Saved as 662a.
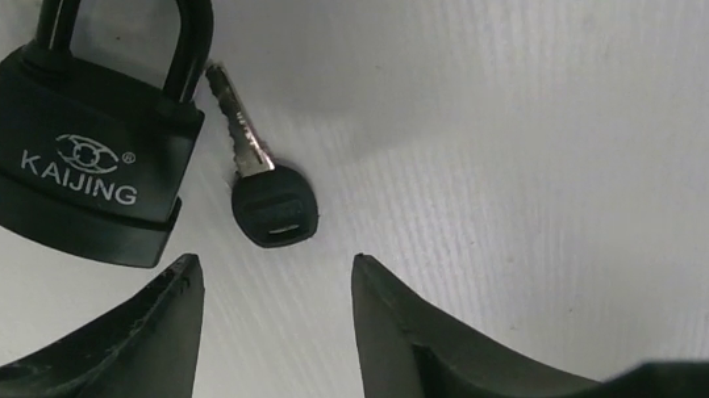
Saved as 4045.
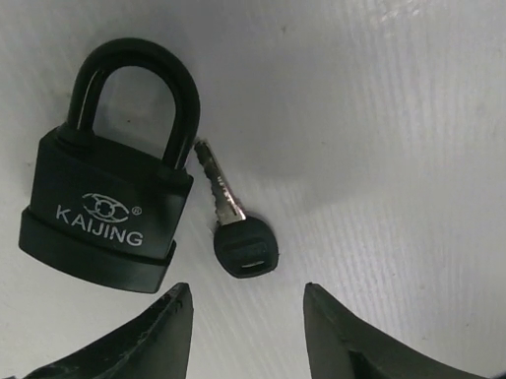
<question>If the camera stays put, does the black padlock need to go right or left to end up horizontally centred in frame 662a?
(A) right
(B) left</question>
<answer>A</answer>
